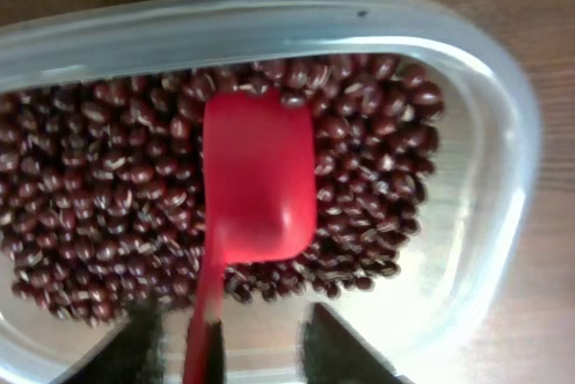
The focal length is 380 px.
how far from the red plastic scoop near 259,146 are the gripper tips right now
Round it. Tell me briefly.
Answer:
Around 4 cm to the red plastic scoop near 259,146.
